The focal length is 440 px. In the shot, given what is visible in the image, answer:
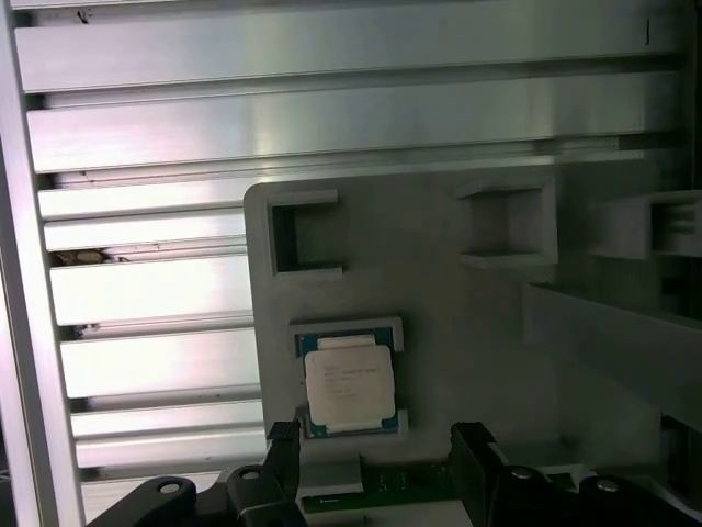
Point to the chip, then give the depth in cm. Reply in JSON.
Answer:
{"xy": [346, 384], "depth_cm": 21.4}

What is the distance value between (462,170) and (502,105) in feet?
0.14

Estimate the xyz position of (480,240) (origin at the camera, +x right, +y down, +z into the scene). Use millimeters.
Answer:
(67, -14, 224)

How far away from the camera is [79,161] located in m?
0.22

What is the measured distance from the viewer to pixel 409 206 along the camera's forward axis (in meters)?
0.22

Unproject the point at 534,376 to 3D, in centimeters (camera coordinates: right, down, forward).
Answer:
(9.9, 5.8, 23.3)

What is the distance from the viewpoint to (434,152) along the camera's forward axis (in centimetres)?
22.7

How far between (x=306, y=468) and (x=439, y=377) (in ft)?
0.28

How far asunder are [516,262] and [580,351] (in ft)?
0.15

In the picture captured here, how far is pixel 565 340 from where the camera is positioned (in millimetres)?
193

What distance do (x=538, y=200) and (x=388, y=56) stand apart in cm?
10.4

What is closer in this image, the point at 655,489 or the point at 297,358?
the point at 297,358

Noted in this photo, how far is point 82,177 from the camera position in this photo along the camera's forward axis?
0.22 m

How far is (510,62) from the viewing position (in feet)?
0.73

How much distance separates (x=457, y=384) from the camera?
232mm

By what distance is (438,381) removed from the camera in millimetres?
232
